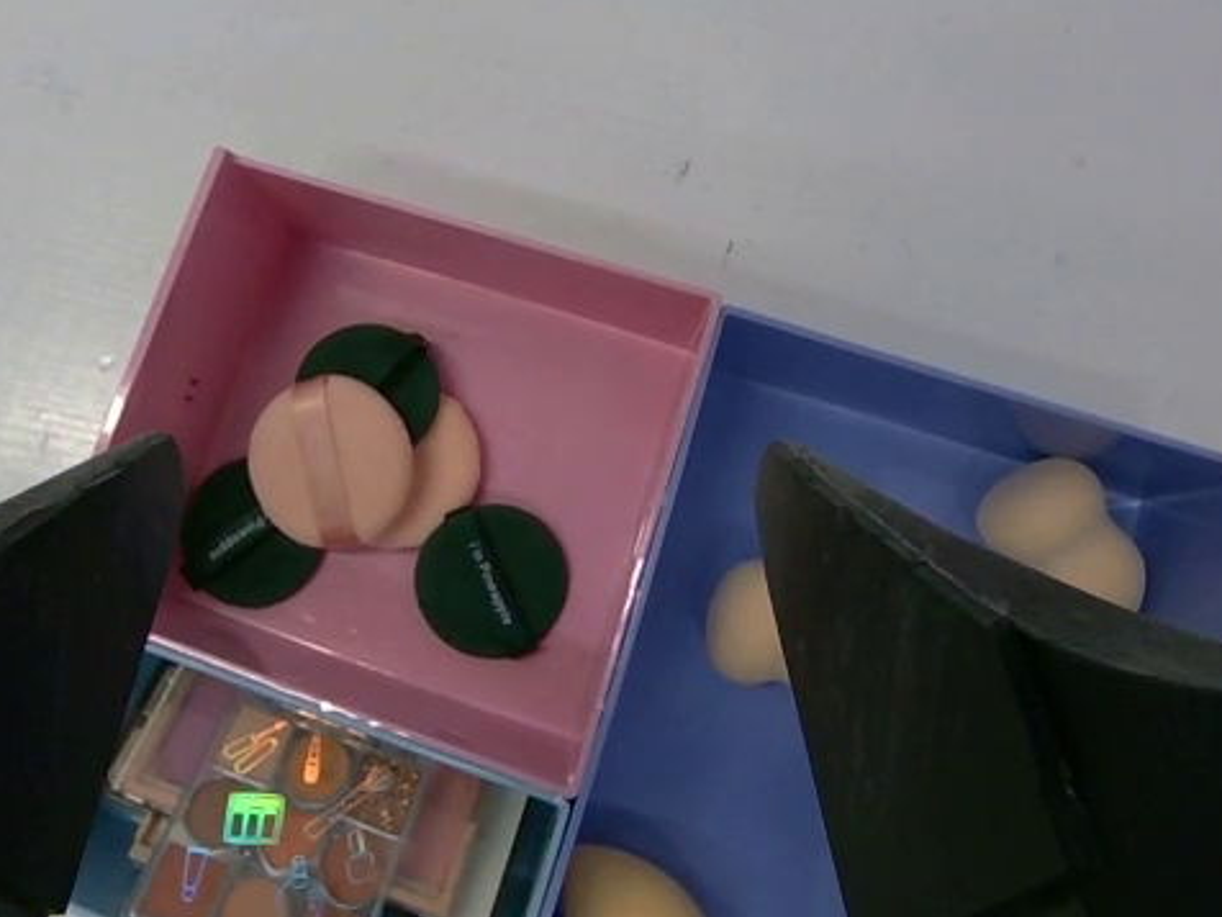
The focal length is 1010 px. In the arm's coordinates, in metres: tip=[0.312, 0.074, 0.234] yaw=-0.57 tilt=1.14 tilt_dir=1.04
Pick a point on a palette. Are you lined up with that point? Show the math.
Palette: at (278, 854)
Spot straight below the gripper: (542, 550)
Gap right in the image: about -0.072 m
Gap up in the image: about -0.086 m
Image right, in the arm's axes = (cos(yaw), sin(yaw)) = (cos(-0.57), sin(-0.57)) = (0.842, -0.540)
Image up, in the arm's axes = (-sin(yaw), cos(yaw)) = (0.540, 0.842)
Move = gap right * image right + gap up * image up = -0.072 * (0.842, -0.540) + (-0.086) * (0.540, 0.842) = (-0.107, -0.034) m
Target = tip + move = (0.312, 0.074) + (-0.107, -0.034) = (0.205, 0.040) m
Distance to move = sqrt((-0.107)^2 + (-0.034)^2) = 0.112 m
Lined up (within 0.02 m)? 0.112 >= 0.02, so no
